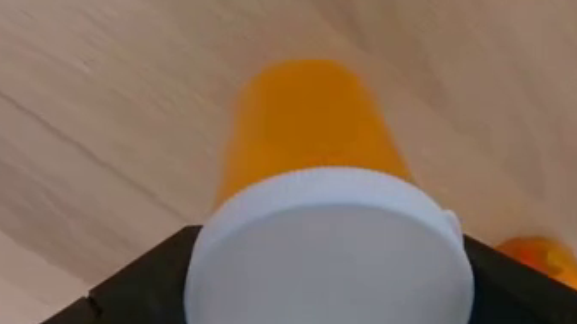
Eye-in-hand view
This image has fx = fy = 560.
### I'm trying to figure out if the point at <347, 186> or the point at <185, 125> is closer to the camera. Which? Format: JSON
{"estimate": "point at <347, 186>"}

### Estimate depth: the point at <540, 306>. Use millimetres. Format: JSON
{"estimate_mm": 73}

### Estimate how far the point at <483, 135> lies from the point at <185, 125> in the physical scene. Use millimetres. Format: JSON
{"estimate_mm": 87}

### Taking depth into account, what's the distance between the point at <463, 214> and the point at <103, 290>? Use millimetres. Format: JSON
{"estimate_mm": 127}

